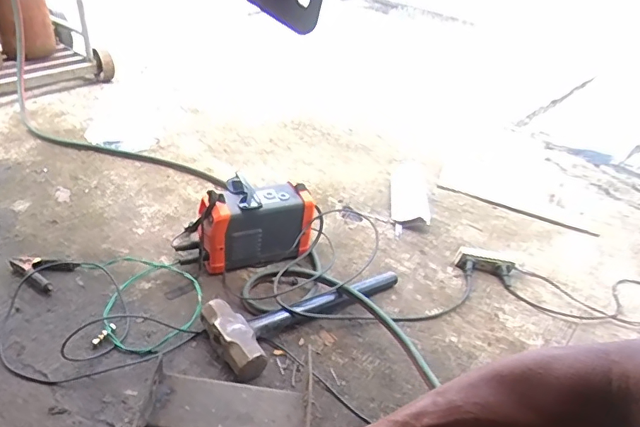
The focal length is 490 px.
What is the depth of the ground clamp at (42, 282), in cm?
110.3
